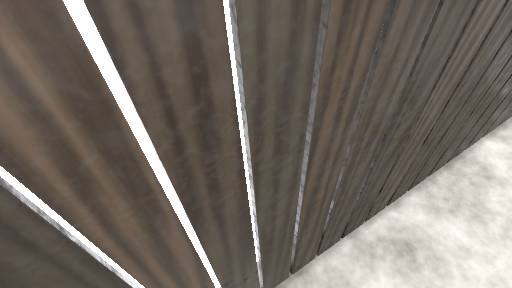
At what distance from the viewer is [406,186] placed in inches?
65.36

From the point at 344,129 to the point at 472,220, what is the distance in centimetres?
128.0

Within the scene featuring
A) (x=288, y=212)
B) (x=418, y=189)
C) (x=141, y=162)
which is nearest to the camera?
(x=141, y=162)

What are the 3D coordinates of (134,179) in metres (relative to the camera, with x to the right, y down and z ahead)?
(-0.176, 0.051, 0.496)

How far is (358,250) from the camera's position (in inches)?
63.03

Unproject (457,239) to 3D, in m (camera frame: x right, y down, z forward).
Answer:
(0.949, 0.450, 1.612)

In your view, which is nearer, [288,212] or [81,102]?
[81,102]

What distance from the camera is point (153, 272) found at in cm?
73.5

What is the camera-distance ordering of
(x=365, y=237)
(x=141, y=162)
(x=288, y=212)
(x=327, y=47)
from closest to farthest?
(x=141, y=162), (x=327, y=47), (x=288, y=212), (x=365, y=237)

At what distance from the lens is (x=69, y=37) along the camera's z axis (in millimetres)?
312

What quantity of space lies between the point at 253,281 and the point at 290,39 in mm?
1005

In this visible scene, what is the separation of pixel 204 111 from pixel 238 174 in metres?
0.21

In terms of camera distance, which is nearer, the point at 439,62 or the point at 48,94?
the point at 48,94

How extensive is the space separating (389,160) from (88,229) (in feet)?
3.22

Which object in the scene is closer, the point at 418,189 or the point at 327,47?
the point at 327,47

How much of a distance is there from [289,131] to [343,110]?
14.7cm

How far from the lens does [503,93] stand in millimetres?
1485

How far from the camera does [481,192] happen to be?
1.75 metres

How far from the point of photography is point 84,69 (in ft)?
1.12

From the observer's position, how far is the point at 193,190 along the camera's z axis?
1.985 feet

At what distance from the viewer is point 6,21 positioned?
0.28m

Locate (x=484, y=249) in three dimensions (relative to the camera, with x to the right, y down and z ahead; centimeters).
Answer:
(105.4, 48.7, 157.9)

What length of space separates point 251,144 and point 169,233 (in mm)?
239
